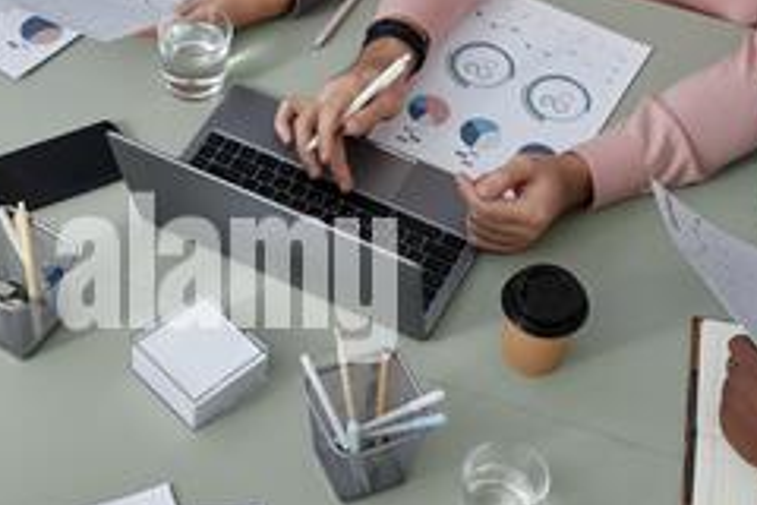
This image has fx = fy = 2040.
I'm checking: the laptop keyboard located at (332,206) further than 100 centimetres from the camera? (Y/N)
Y
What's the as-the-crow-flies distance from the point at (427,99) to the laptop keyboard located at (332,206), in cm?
18.0 centimetres
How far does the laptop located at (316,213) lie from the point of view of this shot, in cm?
191.8 centimetres
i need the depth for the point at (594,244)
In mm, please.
1930 millimetres
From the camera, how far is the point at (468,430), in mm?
1797 millimetres
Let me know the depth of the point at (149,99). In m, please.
2.045 metres
